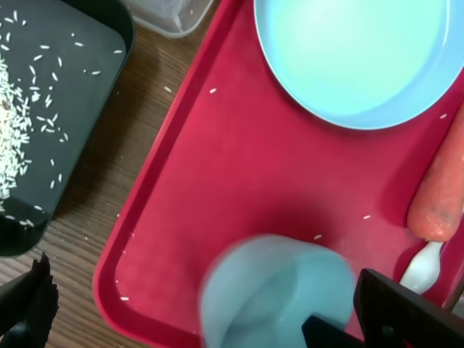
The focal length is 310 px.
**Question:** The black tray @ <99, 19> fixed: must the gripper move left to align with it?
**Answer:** Yes

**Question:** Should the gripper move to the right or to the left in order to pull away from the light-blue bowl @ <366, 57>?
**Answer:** Left

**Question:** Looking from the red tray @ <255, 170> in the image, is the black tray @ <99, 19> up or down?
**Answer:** Up

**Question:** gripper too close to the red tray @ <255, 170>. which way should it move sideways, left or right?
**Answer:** Left

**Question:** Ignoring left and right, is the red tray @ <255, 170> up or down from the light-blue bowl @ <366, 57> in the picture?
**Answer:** Down

